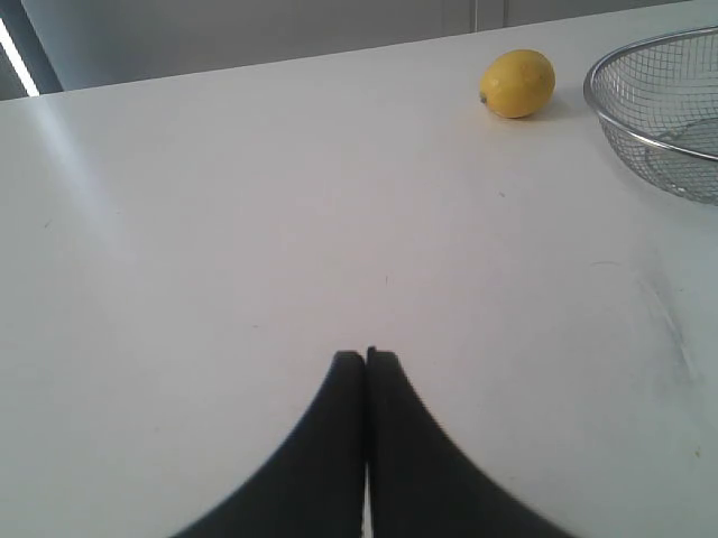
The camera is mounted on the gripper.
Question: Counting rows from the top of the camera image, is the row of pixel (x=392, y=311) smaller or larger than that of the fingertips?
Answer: Smaller

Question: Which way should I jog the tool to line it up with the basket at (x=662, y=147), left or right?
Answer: Right

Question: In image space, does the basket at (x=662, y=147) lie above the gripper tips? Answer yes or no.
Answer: Yes

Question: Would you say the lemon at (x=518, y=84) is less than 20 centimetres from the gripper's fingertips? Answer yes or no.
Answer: No

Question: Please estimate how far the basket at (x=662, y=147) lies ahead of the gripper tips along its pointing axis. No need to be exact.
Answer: Approximately 22 centimetres

